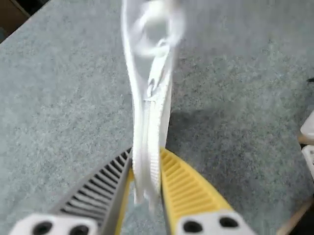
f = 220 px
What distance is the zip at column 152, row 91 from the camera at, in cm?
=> 11.8
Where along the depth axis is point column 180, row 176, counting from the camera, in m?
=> 0.104
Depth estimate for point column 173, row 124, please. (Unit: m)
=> 0.320
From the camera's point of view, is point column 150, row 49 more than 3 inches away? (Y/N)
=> Y
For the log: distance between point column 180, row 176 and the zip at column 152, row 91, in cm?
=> 4.6
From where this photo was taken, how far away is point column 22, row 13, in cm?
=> 111.6
